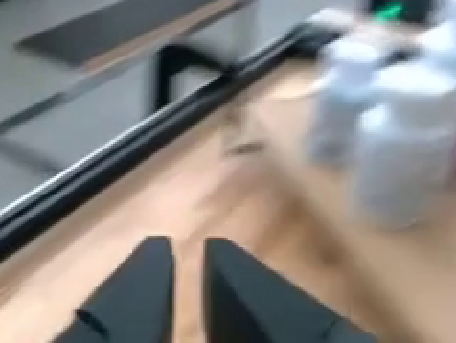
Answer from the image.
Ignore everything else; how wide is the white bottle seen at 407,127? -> Around 5.8 centimeters
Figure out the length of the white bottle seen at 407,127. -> Around 10.8 centimeters
